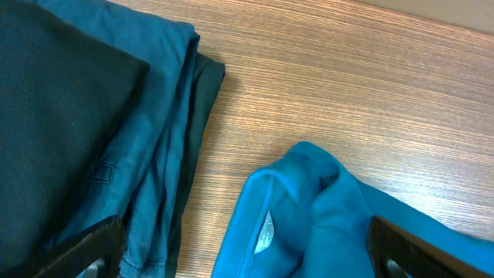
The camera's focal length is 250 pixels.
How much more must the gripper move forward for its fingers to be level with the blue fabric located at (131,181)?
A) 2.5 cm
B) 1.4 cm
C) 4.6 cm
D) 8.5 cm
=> D
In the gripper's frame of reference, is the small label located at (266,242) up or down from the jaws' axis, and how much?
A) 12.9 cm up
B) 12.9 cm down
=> B
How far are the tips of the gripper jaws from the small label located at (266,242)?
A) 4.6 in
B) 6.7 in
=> B
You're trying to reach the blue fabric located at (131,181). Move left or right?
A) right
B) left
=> B
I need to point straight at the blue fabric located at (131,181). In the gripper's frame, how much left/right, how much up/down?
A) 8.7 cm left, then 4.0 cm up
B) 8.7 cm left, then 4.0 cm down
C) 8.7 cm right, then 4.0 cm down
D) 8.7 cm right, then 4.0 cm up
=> B
